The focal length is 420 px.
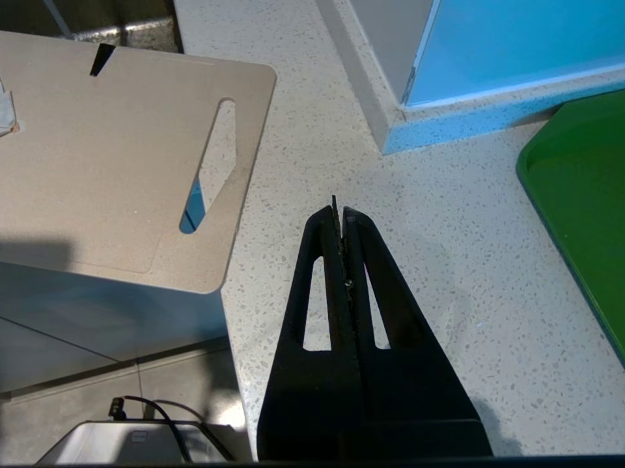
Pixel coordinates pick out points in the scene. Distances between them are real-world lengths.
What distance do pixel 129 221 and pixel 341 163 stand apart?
19.4cm

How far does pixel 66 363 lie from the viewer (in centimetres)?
92.4

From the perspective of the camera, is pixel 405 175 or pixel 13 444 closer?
pixel 405 175

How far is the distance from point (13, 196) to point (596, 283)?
50.2cm

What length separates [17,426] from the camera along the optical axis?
1.067 m

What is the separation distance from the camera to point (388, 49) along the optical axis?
35.0 cm

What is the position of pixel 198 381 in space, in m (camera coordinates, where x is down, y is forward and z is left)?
(0.399, 1.136, 0.310)

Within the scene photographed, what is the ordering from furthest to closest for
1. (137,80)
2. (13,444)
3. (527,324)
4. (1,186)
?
1. (13,444)
2. (137,80)
3. (1,186)
4. (527,324)

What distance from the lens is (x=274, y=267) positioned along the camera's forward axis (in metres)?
0.348

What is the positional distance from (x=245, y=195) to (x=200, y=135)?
0.078m

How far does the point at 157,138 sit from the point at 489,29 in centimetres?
29.2

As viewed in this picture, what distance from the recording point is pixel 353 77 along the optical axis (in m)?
0.416

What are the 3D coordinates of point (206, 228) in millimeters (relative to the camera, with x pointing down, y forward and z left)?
(-5, 356, 90)

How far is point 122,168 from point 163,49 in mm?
435

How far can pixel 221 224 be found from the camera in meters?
0.358

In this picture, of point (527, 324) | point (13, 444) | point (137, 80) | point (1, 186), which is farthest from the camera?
point (13, 444)

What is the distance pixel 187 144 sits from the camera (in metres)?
0.390

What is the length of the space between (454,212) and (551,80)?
14.9 cm

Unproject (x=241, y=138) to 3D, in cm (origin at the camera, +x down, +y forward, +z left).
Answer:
(-9.0, 39.5, 6.7)

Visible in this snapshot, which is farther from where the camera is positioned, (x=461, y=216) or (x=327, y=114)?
(x=327, y=114)

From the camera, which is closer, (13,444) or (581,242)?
(581,242)

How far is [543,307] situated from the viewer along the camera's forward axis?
1.128 ft

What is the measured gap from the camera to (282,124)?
40.6cm
